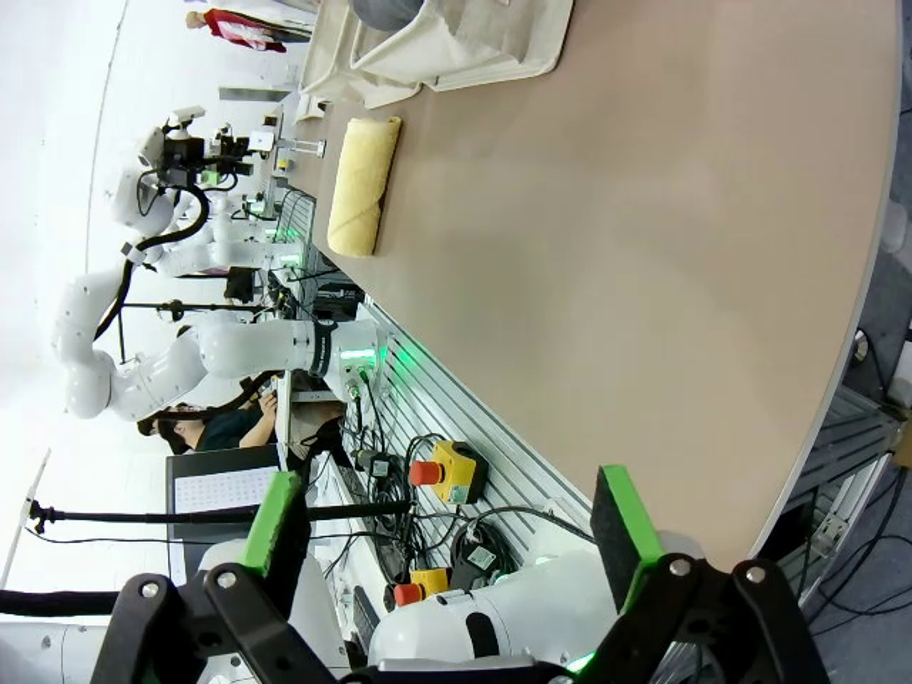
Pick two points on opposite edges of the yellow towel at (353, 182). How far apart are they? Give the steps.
Physical span ≈ 7.4 cm
Opposite edges: (336, 179), (384, 189)
Span in pixels = sqrt((384 - 336)^2 + (189 - 179)^2) = 49 px
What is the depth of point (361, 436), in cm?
121.7
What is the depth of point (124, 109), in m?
4.13
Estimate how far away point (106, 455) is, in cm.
367.9
